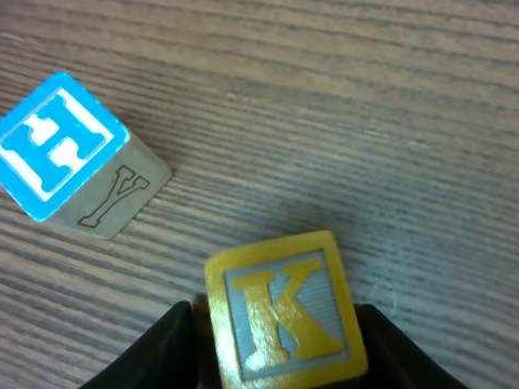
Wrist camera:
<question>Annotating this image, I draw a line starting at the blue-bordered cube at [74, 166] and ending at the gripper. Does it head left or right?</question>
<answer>right</answer>
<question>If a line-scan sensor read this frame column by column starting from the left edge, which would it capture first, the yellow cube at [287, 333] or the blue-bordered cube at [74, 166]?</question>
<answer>the blue-bordered cube</answer>
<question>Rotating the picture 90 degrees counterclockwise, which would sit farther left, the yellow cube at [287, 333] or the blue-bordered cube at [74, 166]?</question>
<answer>the blue-bordered cube</answer>
